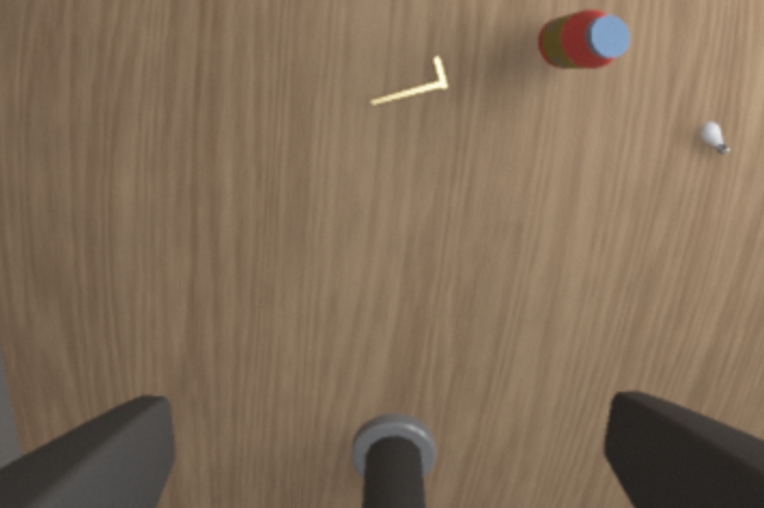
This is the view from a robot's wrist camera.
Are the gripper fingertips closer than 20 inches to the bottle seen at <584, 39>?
yes
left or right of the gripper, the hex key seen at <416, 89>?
right
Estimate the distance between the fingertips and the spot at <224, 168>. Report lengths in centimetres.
approx. 43.1 centimetres
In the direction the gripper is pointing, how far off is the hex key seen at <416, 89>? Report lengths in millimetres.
approx. 382 millimetres
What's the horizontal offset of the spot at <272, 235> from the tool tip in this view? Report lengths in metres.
0.085 metres left
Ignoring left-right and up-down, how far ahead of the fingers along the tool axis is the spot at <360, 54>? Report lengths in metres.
approx. 0.387 metres
